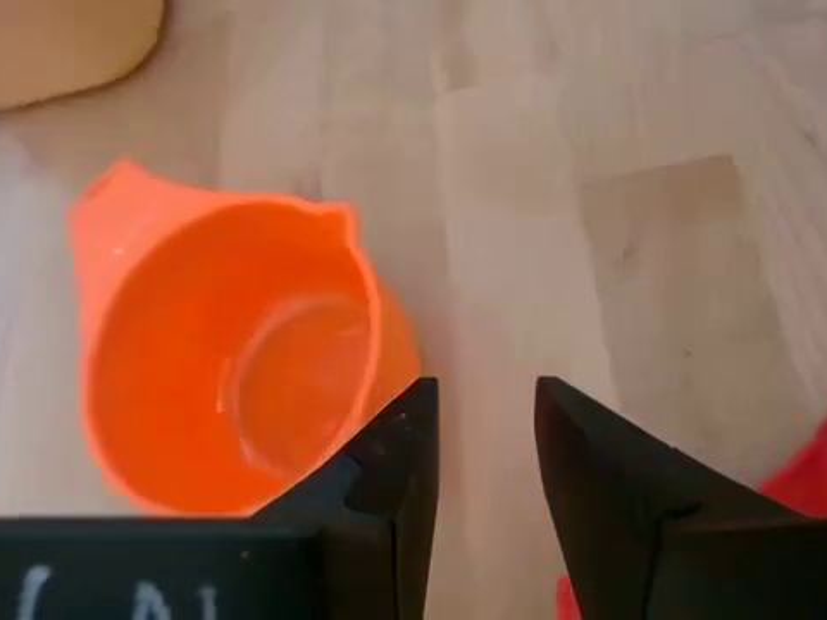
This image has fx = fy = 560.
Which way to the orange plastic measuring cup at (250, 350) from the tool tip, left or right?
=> The answer is left.
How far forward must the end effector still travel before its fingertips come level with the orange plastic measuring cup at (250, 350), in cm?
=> That'd be 7.8 centimeters.
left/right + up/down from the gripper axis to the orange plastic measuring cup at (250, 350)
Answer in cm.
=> Move the gripper 7.4 centimeters left and 2.1 centimeters down.
